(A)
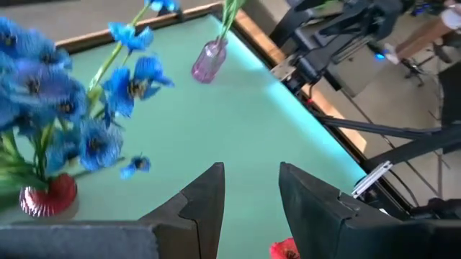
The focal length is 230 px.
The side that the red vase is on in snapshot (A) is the left.
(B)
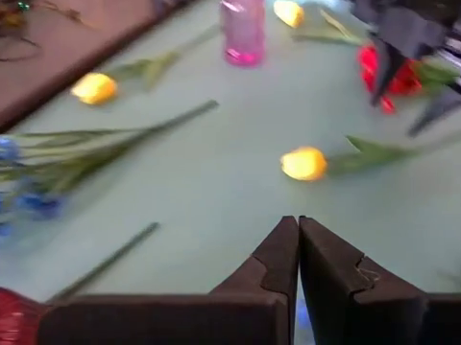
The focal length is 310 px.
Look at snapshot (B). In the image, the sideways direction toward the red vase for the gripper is left.
